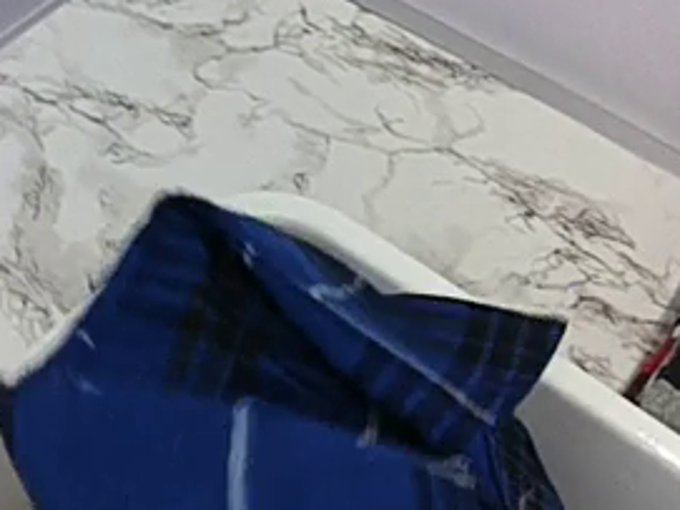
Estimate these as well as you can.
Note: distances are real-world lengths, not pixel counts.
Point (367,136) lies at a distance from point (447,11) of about 13 centimeters.
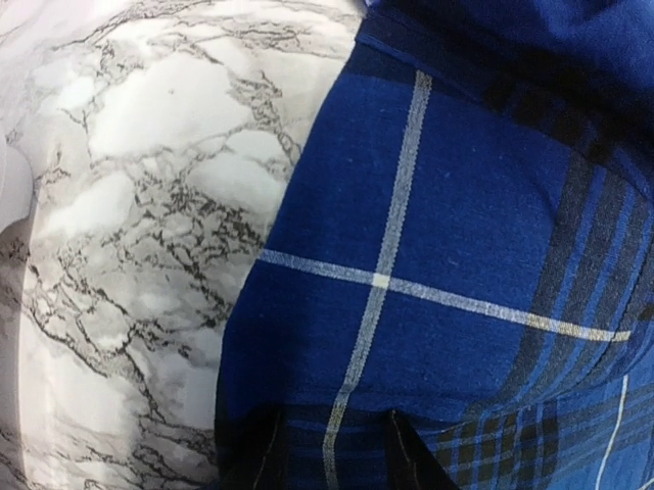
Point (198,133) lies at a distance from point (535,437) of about 16 centimeters.
